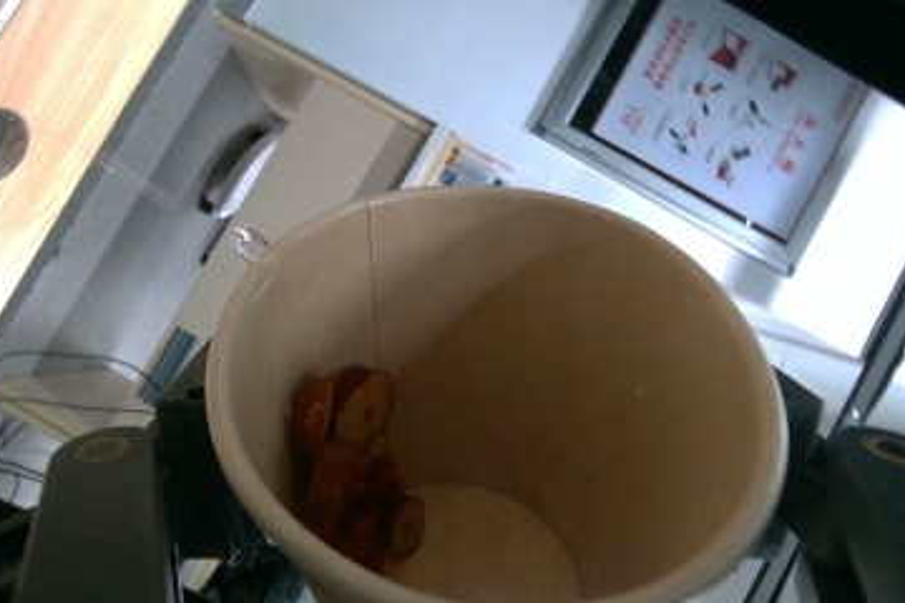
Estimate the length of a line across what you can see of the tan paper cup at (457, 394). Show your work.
True size ≈ 7.0 cm
Edges: (209, 397), (778, 392)
Size in the image = √((778 - 209)² + (397 - 392)²) = 569 px
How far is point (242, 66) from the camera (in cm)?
170.0
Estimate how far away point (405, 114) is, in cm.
144.7
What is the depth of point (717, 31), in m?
1.434
